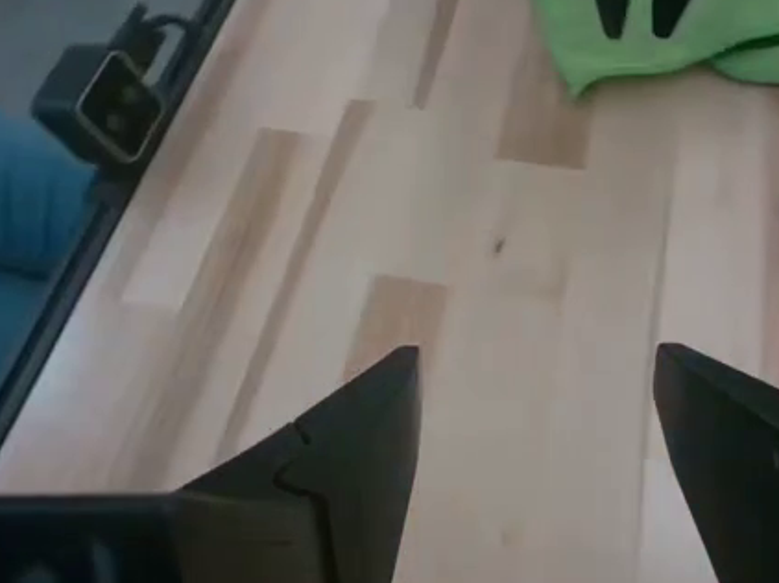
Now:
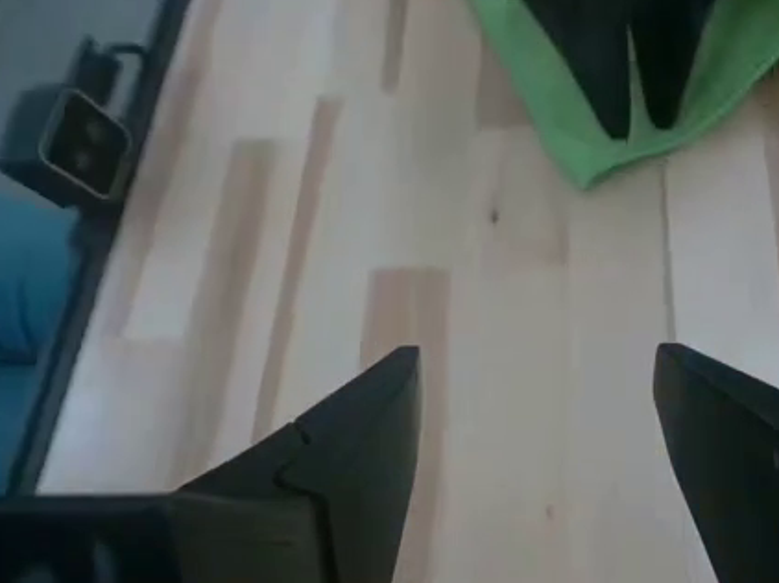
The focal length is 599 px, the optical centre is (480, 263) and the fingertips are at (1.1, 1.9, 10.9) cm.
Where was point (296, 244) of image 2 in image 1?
[304, 238]
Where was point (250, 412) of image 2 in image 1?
[233, 390]
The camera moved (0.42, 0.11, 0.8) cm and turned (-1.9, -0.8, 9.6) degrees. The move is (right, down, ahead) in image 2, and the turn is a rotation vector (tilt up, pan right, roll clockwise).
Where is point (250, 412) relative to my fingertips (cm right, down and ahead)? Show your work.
Same point in image 1: (233, 390)
Lens distortion: small
Without the rotation = (233, 390) rotated by (1.9, 0.8, -9.6) degrees = (267, 407)
Parallax in x = 267 - 250 = 17 px
Pixels from centre = 267 - 480 = -213 px
Depth = (focal length * move right - pixels from centre * move ahead) / parallax = (599 * 0.42 - (-213) * 0.8) / 17 = (251.58 - (-170.4)) / 17 = 421.98 / 17 = 24.8 cm
Right of the camera = (x - centre x) * depth / focal length = (250 - 480) * 24.8 / 599 = -9.5 cm
Down from the camera = (y - centre y) * depth / focal length = (412 - 263) * 24.8 / 599 = 6.2 cm
Offset = (right, down, depth) - fingertips = (-9.5, 6.2, 24.8) - (1.1, 1.9, 10.9) = (-10.6, 4.3, 13.9) cm
Would closing now pinch that exact spot? no
